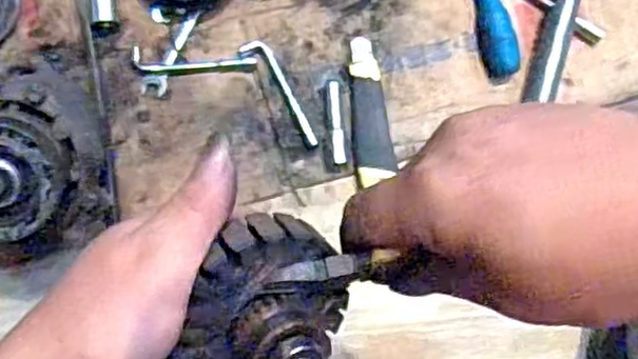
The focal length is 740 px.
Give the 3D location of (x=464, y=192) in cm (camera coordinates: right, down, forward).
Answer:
(4.6, 0.4, 23.9)

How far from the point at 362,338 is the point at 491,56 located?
0.965ft

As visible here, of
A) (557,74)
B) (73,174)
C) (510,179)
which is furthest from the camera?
(557,74)

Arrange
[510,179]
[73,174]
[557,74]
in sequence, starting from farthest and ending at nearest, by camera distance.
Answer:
[557,74] > [73,174] > [510,179]

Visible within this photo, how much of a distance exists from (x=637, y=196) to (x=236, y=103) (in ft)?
1.701

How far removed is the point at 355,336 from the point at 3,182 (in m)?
0.364

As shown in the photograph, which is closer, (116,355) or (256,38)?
(116,355)

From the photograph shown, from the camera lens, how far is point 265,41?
0.707 m

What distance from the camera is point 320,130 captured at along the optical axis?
0.696 meters

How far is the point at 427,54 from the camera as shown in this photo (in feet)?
2.345

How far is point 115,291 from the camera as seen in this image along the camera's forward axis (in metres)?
0.249

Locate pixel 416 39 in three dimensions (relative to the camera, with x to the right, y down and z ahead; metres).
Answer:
(0.091, -0.133, 0.714)

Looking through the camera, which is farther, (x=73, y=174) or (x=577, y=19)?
(x=577, y=19)

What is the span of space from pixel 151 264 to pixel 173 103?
1.532 feet

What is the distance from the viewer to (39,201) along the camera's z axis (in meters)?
0.529

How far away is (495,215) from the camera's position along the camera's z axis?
0.777ft

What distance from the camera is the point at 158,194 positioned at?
686mm

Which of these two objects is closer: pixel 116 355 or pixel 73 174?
pixel 116 355

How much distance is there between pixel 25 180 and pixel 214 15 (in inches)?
10.76

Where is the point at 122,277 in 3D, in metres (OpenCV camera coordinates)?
(-0.069, 0.034, 0.251)

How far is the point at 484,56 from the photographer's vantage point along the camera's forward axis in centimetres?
70.9

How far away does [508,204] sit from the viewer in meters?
0.236

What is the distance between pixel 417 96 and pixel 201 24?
0.219m
